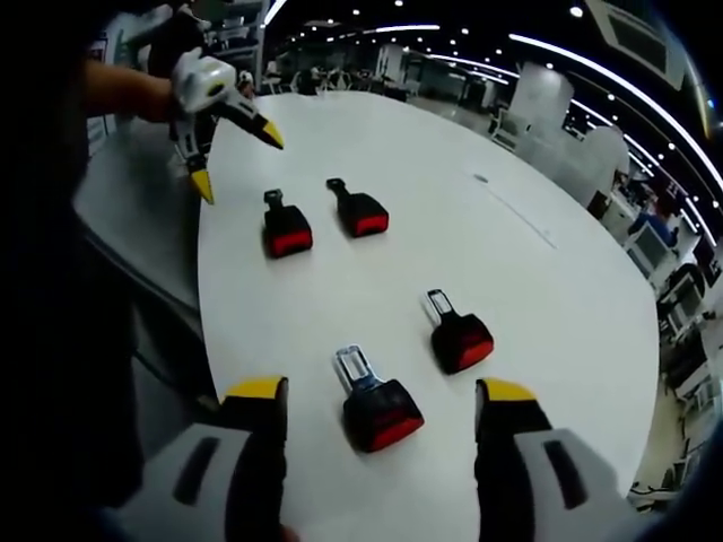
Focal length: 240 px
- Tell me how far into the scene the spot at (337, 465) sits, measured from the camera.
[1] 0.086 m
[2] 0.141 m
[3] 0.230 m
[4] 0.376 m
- [2]
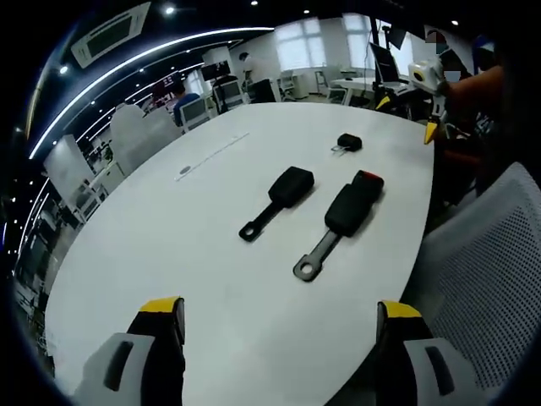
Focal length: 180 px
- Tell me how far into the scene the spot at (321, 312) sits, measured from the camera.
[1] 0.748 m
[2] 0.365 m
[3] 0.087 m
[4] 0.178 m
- [4]
